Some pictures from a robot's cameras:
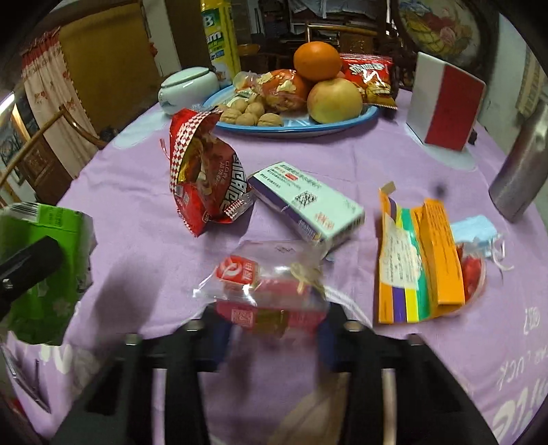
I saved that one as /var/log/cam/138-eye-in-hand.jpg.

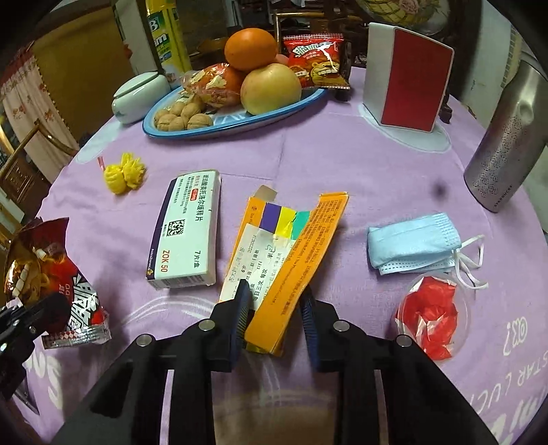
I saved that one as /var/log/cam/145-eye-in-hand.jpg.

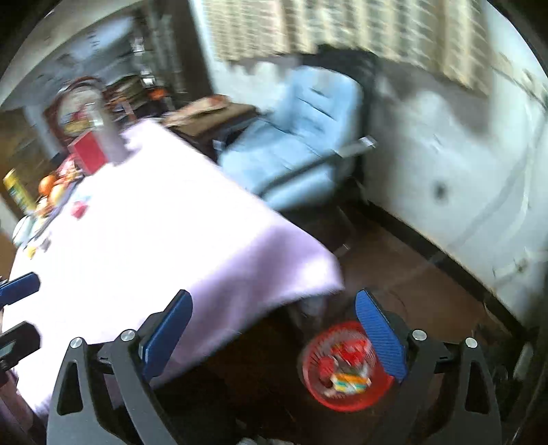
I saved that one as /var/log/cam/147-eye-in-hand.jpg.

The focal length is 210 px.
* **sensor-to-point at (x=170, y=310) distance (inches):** 3.4
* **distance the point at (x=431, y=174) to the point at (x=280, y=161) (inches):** 24.0
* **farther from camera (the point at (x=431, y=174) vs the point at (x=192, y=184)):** point at (x=431, y=174)
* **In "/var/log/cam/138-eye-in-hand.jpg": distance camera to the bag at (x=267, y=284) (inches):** 3.4
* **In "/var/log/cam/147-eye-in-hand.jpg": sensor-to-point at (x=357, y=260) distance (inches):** 38.4
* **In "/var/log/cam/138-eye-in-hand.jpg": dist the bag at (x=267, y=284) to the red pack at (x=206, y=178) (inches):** 3.1
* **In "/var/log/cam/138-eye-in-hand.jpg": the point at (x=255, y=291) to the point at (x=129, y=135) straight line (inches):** 19.2
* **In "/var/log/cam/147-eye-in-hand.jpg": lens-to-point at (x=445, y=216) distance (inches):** 26.7
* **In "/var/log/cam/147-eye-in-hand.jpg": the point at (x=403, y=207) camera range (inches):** 34.0
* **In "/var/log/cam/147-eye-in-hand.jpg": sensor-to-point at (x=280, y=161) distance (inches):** 30.3
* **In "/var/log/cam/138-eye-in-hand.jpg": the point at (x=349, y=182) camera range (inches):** 8.0
